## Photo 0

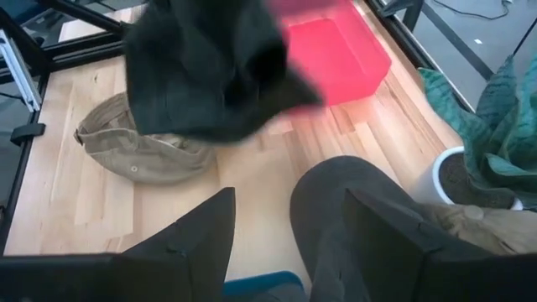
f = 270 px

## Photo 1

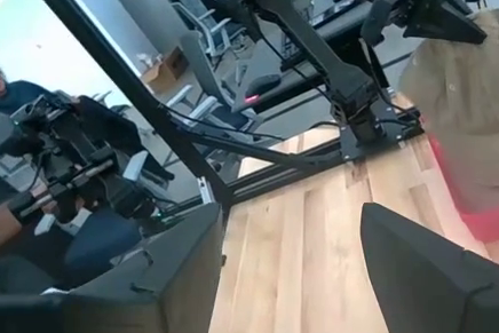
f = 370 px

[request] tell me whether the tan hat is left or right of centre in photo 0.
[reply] left
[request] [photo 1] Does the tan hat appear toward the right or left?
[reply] right
